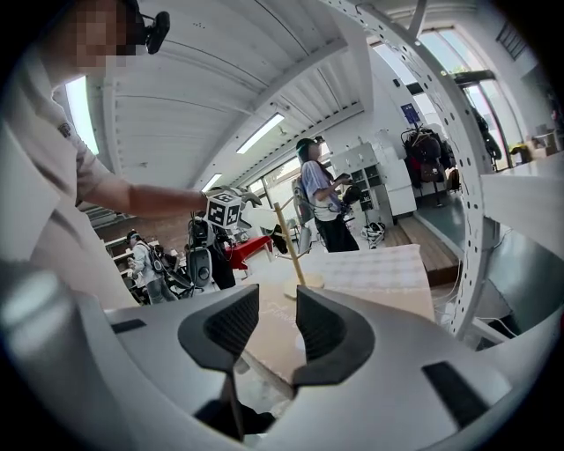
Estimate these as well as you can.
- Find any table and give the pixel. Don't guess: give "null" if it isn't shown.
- <388, 264>
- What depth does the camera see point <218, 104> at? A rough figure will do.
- 1.5 m.
